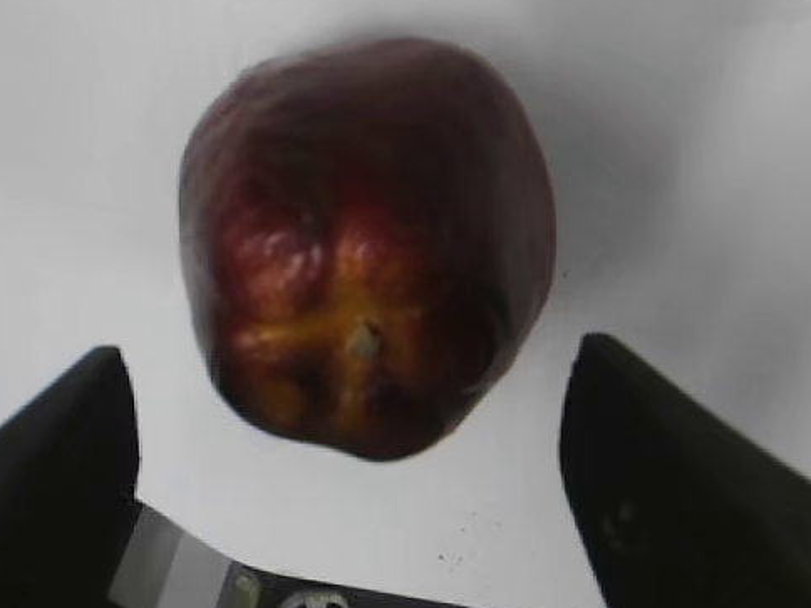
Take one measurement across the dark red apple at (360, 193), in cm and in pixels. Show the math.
Real size ≈ 6.3 cm
Endpoints: (331, 49), (412, 453)
Size in the image = √((412 - 331)² + (453 - 49)²) = 412 px
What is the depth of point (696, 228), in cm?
18.3
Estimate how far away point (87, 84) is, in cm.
17.6
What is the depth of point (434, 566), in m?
0.24
